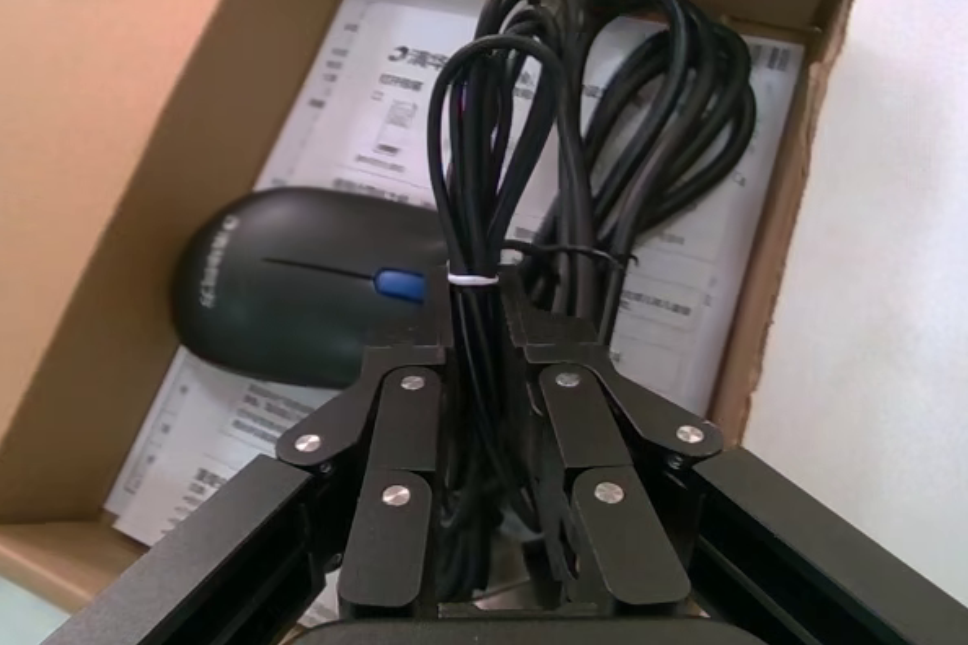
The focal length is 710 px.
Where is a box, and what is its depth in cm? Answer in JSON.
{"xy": [59, 202], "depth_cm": 23.8}
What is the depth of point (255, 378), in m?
0.242
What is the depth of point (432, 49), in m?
0.284
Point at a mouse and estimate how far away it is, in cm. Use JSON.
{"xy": [305, 285], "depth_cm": 22.3}
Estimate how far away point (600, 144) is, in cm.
23.5
